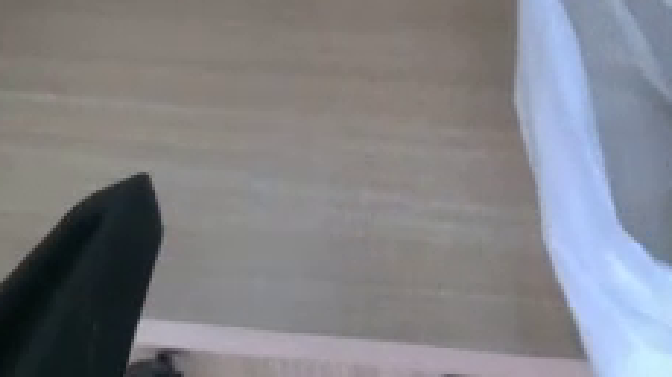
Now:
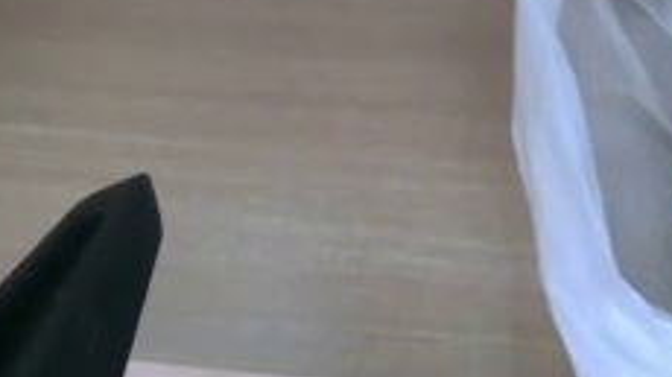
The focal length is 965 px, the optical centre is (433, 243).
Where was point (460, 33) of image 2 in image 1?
[463, 6]
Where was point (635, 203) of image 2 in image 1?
[635, 168]
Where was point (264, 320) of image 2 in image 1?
[272, 280]
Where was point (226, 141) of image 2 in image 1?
[234, 109]
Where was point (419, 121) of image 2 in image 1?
[423, 90]
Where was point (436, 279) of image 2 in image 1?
[441, 241]
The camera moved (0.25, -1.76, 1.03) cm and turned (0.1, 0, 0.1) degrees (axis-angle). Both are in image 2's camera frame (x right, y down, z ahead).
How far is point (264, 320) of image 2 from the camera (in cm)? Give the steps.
Same point in image 1: (272, 280)
Lens distortion: small
Corrected for the turn = (272, 280) rotated by (-0.1, 0, -0.1) degrees = (272, 282)
Shift in y = 282 − 320 = -38 px
Pixels from centre = 282 − 243 = 39 px
Depth = (focal length × move down − pixels from centre × move ahead) / shift = (965 × (-1.76) − 39 × 1.03) / (-38) = (-1698.4 − 40.17) / (-38) = -1738.57 / (-38) = 45.8 cm
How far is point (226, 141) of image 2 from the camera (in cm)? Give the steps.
Same point in image 1: (234, 109)
Lens distortion: small
Corrected for the turn = (234, 109) rotated by (-0.1, 0, -0.1) degrees = (234, 111)
Shift in y = 111 − 141 = -30 px
Pixels from centre = 111 − 243 = -132 px
Depth = (focal length × move down − pixels from centre × move ahead) / shift = (965 × (-1.76) − (-132) × 1.03) / (-30) = (-1698.4 − (-135.96)) / (-30) = -1562.44 / (-30) = 52.1 cm
